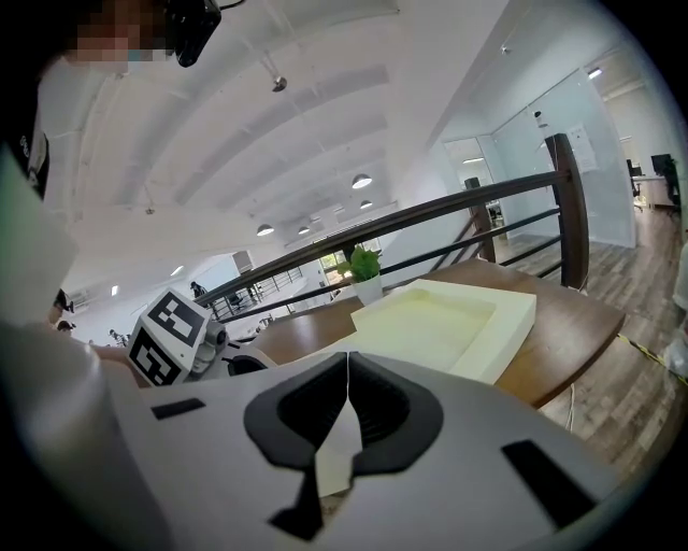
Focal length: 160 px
I want to know how far the box at pixel <445, 324> is from the camera.
A: 0.45 m
B: 0.20 m
C: 0.30 m
C

For my depth test, please say which of point <229, 270> and point <249, 152> is the farther object.
A: point <249, 152>
B: point <229, 270>
B

Would point <404, 242> be more than 5 m from the camera in this shot?
A: Yes
B: No
B

Along the camera's depth axis, how much farther is point <432, 210> than point <223, 362>?
A: 0.48 m
B: 0.26 m
A

closer one? point <276, 165> / point <407, 379>
A: point <276, 165>
B: point <407, 379>
B

Could you work out the distance between point <276, 165> and the box at pixel <445, 324>?
A: 18.47 m
B: 4.49 m
C: 9.11 m
D: 37.47 m
B

